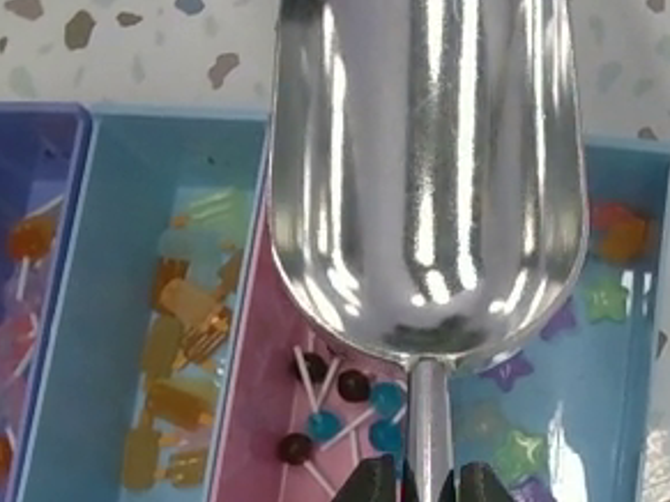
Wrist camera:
(1) Which is closer: the spot at x=61, y=415, the spot at x=346, y=261?
A: the spot at x=346, y=261
B: the spot at x=61, y=415
Solution: A: the spot at x=346, y=261
(2) Which is closer: the spot at x=100, y=215, the spot at x=199, y=74?
A: the spot at x=100, y=215
B: the spot at x=199, y=74
Solution: A: the spot at x=100, y=215
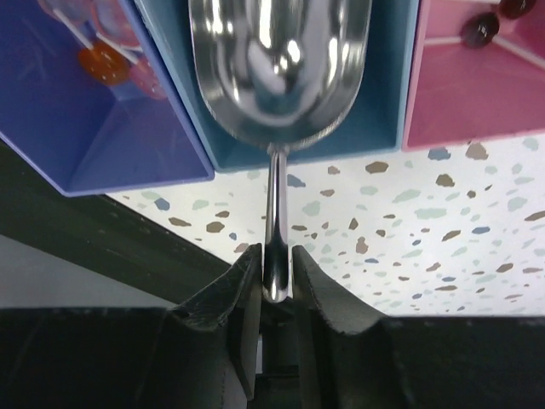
(3) Which is closer: the spot at x=307, y=24, the spot at x=76, y=93?
A: the spot at x=307, y=24
B: the spot at x=76, y=93
Solution: A: the spot at x=307, y=24
(4) Which is closer: the spot at x=417, y=189, the spot at x=337, y=308?
A: the spot at x=337, y=308
B: the spot at x=417, y=189
Solution: A: the spot at x=337, y=308
